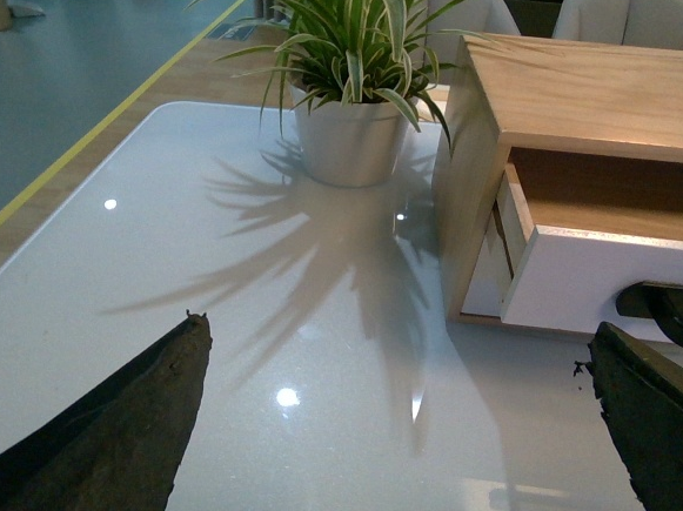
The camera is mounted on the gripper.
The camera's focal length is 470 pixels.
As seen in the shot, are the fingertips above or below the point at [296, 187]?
below

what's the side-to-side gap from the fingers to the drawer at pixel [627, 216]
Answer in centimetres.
right: 22.7

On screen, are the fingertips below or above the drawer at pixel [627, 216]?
below

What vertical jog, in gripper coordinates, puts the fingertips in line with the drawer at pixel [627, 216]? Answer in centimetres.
down: 11.5

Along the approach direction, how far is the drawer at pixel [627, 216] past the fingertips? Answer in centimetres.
27.5

